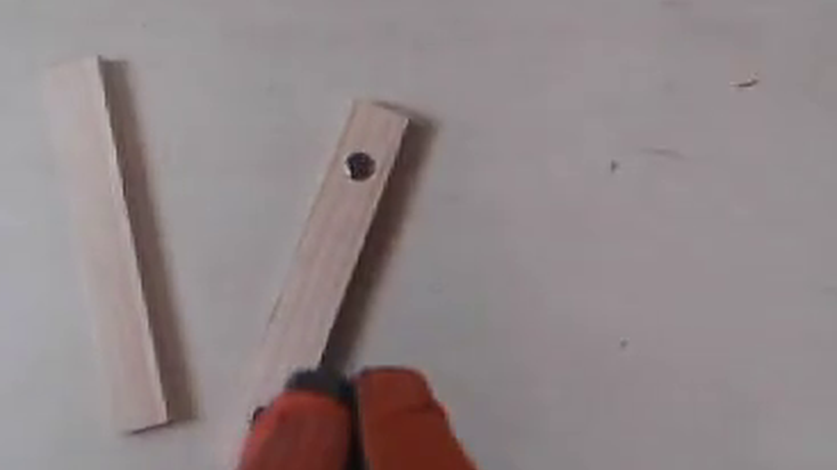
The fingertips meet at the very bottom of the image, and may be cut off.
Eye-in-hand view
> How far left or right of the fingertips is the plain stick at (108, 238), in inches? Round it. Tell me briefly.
About 3 in left, I think.
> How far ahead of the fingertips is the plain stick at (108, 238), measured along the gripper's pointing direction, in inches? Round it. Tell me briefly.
About 8 in.
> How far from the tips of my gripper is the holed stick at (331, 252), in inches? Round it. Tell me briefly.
I estimate 8 in.
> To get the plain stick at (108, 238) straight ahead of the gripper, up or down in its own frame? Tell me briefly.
It's down in the gripper's frame.
